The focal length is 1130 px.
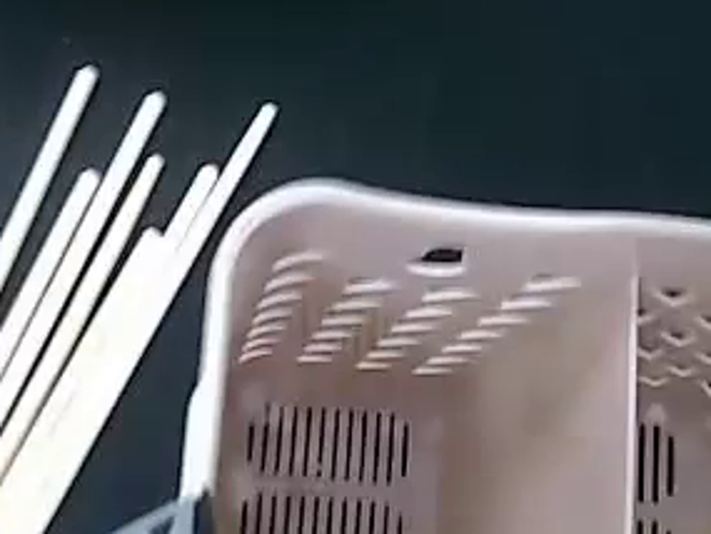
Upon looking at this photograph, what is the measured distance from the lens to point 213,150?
0.34 m

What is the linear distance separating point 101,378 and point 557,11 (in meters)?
0.19

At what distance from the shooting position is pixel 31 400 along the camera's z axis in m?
0.32

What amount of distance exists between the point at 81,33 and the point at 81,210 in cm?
5.6

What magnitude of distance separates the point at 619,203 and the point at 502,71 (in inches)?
2.18

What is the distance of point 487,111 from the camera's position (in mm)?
364

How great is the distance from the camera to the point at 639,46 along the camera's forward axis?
0.38 m

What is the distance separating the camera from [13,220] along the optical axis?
1.072ft

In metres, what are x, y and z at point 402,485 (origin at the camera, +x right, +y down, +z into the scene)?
(0.014, 0.062, 0.320)

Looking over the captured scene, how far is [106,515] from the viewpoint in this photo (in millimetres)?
315

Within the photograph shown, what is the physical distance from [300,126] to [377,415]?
94mm

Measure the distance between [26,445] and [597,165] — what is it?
19.5 centimetres

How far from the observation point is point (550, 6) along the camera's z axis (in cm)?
37.6

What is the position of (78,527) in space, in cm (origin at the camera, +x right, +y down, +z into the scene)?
(-7.8, 7.4, 31.2)

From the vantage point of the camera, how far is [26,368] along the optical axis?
318 mm

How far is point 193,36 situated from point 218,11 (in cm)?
1.1

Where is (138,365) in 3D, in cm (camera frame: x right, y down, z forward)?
(-6.3, 2.9, 32.6)

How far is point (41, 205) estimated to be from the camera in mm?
331
